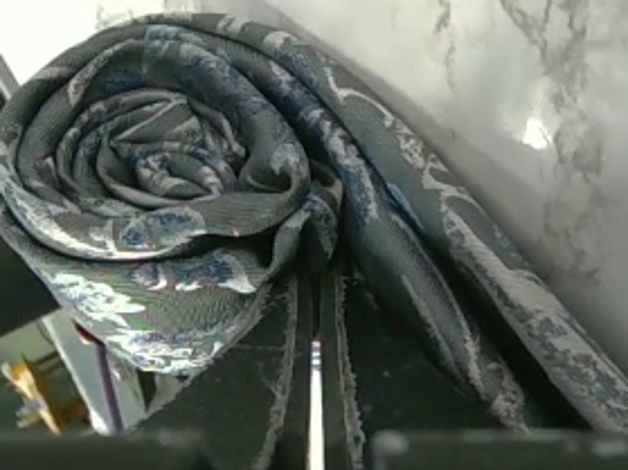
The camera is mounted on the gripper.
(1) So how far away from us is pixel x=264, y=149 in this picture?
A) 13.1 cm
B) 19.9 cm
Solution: A
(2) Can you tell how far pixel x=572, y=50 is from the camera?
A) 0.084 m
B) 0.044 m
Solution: A
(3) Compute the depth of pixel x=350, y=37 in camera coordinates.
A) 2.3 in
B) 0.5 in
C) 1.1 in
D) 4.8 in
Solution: D
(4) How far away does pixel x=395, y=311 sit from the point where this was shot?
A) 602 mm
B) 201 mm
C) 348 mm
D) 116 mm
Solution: D
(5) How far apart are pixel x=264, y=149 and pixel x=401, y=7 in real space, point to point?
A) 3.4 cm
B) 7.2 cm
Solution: A
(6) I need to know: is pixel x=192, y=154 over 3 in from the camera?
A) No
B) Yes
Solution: B
